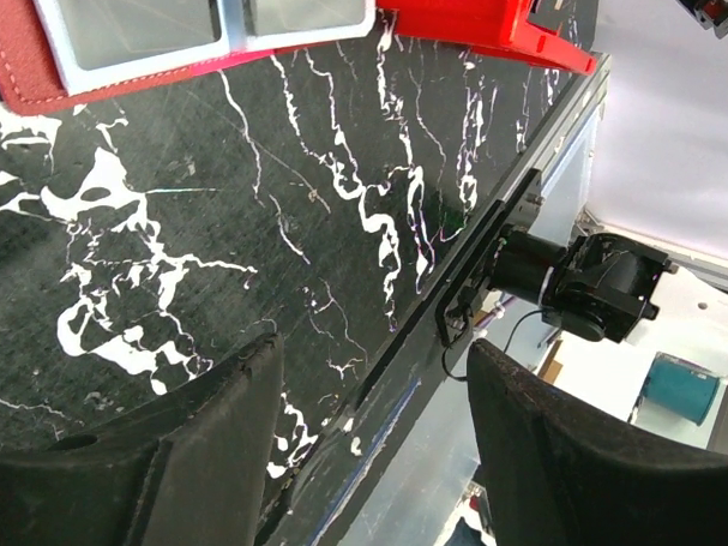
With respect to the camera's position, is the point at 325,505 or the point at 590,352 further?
the point at 590,352

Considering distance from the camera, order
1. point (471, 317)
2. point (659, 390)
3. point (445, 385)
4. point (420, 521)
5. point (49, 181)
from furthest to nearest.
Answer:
point (659, 390) > point (420, 521) > point (445, 385) > point (471, 317) > point (49, 181)

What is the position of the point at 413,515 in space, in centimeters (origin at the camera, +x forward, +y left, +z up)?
(62.6, -6.1, -29.7)

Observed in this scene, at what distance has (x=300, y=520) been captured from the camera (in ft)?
1.27

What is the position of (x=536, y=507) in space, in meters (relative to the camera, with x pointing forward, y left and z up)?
(0.082, -0.028, -0.038)

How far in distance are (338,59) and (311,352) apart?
166 millimetres

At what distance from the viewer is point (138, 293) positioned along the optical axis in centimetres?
20.2

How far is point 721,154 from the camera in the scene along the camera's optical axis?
1.960ft

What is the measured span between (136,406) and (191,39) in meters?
0.15

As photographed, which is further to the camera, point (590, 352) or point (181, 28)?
point (590, 352)

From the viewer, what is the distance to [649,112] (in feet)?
2.01

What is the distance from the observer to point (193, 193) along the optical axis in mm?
206

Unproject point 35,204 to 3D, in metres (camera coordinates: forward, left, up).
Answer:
(0.160, 0.100, 0.021)

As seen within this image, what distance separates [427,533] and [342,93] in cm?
66.3

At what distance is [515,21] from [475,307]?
32.3cm

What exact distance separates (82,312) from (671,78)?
2.063 ft

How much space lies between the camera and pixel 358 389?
1.271 feet

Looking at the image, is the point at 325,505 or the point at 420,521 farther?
the point at 420,521

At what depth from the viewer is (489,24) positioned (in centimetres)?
21.4

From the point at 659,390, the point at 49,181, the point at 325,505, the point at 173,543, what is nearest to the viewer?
the point at 173,543

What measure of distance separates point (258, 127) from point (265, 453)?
14.1cm

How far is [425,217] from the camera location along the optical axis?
1.224 feet

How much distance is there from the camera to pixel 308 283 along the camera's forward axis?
28.8cm
